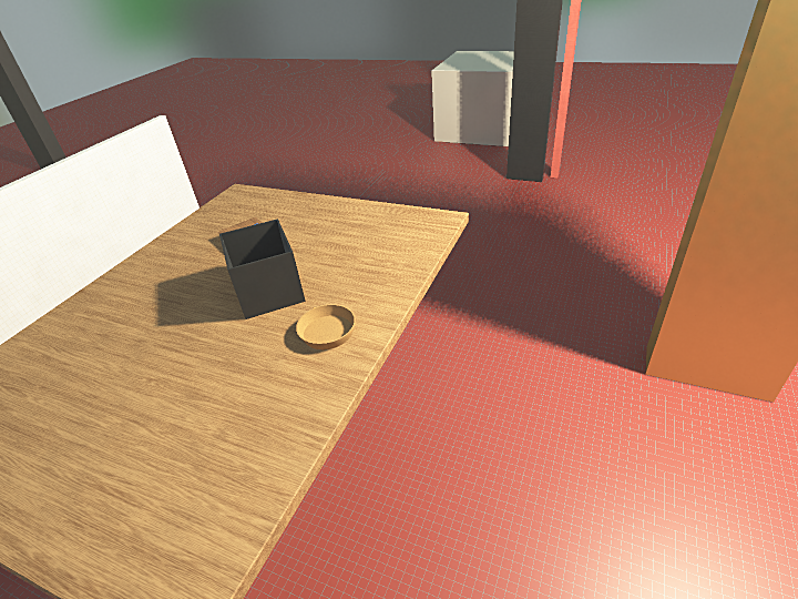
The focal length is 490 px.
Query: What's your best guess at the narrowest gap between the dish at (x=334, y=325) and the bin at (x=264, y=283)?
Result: approximately 6 centimetres
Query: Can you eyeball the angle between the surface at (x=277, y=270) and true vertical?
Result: approximately 0°
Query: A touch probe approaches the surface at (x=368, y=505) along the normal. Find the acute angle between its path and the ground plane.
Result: approximately 90°
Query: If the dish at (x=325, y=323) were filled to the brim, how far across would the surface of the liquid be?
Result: approximately 11 centimetres
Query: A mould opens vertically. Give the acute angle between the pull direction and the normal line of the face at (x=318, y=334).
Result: approximately 0°
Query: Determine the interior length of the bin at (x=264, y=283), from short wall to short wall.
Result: approximately 15 centimetres
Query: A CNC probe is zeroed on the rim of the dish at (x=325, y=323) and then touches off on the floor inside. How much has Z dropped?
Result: approximately 2 centimetres
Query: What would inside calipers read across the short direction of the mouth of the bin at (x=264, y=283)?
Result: approximately 12 centimetres
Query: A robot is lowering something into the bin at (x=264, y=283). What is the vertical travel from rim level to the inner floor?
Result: approximately 13 centimetres
